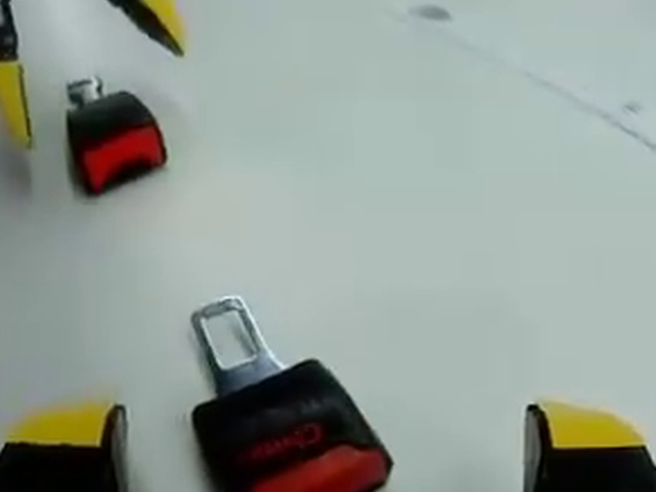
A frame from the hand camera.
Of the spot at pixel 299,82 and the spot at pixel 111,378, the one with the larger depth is the spot at pixel 299,82.
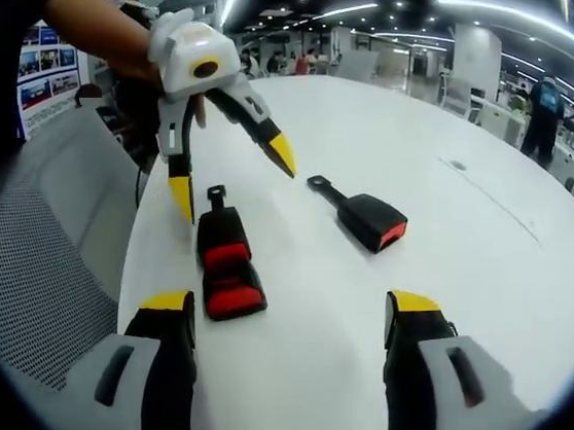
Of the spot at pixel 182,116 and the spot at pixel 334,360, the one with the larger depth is the spot at pixel 182,116.
